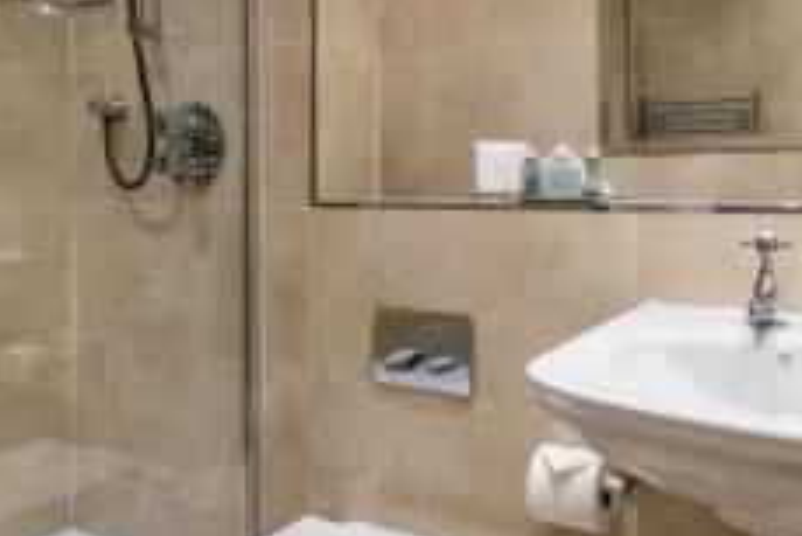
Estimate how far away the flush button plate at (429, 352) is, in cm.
129.3
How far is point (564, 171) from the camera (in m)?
1.237
